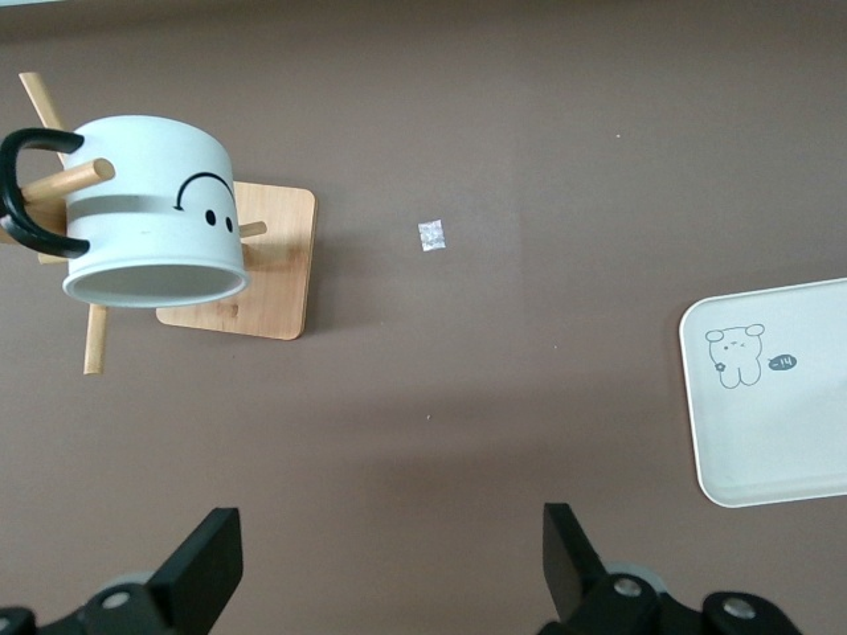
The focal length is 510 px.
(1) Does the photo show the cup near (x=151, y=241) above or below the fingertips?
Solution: above
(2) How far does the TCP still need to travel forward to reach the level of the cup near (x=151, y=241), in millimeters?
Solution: 103 millimeters
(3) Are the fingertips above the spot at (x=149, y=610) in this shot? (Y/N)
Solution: Y
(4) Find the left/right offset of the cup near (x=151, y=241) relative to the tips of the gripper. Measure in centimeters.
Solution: 13.0 centimeters left
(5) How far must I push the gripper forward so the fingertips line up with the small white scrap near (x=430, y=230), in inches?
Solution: 15.4 inches
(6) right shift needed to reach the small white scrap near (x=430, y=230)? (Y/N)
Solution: Y
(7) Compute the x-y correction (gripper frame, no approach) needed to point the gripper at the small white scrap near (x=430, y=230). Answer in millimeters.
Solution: 13 millimeters right; 126 millimeters up
